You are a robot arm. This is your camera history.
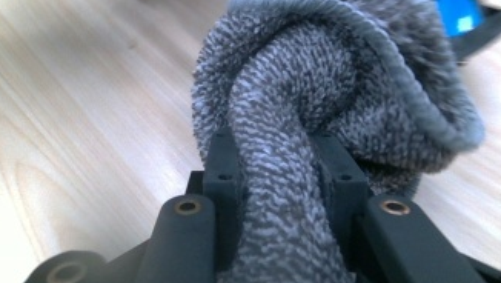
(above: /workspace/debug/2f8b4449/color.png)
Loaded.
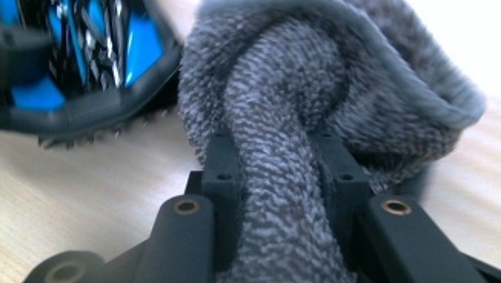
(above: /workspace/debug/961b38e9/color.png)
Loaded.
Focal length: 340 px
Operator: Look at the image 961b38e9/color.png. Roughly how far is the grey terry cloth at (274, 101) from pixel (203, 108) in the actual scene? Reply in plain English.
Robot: ~2.1 centimetres
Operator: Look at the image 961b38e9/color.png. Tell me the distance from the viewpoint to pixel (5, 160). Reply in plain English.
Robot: It's roughly 12.8 centimetres from the lens.
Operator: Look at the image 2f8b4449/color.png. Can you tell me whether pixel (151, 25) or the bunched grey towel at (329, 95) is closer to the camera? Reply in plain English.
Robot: The bunched grey towel at (329, 95) is closer to the camera.
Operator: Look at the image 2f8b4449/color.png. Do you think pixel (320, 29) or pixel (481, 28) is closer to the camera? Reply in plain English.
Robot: Pixel (320, 29) is closer to the camera.
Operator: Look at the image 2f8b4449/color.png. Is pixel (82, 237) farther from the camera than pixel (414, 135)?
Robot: Yes.
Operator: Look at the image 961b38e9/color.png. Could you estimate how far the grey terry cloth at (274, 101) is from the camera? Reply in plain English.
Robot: 8.4 centimetres from the camera.
